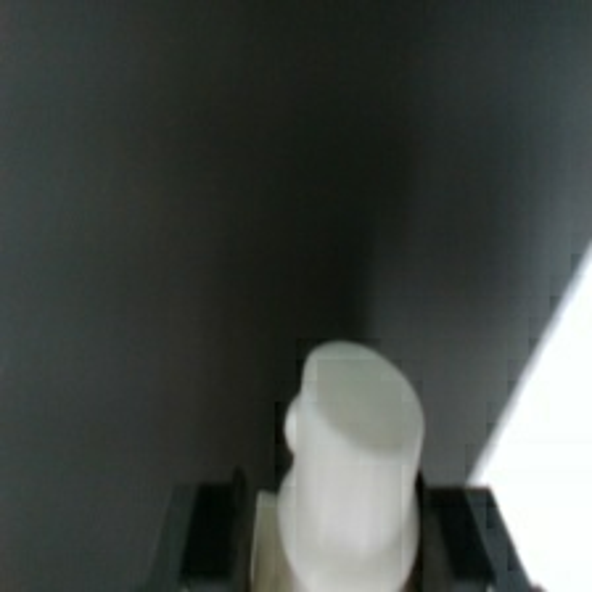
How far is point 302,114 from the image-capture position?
0.123 meters

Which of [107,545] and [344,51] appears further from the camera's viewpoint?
[107,545]

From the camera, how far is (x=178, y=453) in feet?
0.476

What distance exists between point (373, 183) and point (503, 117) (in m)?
0.038

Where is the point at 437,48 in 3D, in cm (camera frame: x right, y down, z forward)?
(3.9, -3.9, 11.9)

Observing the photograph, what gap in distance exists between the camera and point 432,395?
138 millimetres

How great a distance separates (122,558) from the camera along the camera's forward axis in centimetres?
15.4

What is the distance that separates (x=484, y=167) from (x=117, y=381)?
0.123 metres

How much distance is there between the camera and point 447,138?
0.123 m

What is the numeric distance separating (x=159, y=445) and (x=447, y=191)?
0.106 meters

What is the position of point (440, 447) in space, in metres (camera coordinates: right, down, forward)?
(0.047, 0.030, 0.141)

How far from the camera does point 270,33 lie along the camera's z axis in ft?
0.391

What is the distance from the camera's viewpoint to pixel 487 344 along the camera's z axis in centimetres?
13.5

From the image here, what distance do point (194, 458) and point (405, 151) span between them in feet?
0.298

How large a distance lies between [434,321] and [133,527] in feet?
0.370

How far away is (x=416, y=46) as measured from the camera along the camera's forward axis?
11.9 cm

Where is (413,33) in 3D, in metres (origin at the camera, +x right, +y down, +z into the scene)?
(0.032, -0.041, 0.118)

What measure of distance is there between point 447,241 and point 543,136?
3.1cm

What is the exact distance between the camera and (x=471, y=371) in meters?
0.136

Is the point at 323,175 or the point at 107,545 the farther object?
the point at 107,545
